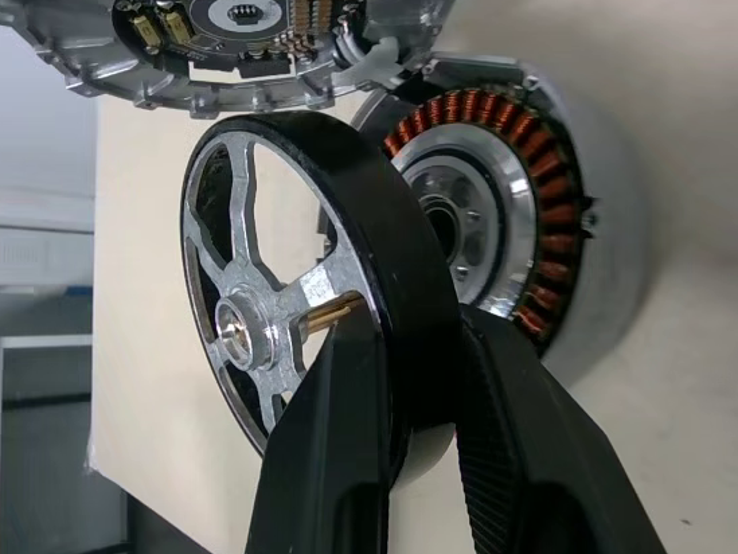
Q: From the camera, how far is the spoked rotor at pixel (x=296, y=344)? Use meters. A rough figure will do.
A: Approximately 0.11 m.
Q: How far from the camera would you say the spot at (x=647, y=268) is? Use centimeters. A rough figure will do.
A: Approximately 12 cm.
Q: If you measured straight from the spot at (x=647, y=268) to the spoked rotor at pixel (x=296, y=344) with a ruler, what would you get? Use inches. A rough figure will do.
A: Approximately 3 in.
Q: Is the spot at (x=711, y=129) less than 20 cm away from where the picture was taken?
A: Yes.
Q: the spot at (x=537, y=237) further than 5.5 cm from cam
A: Yes.
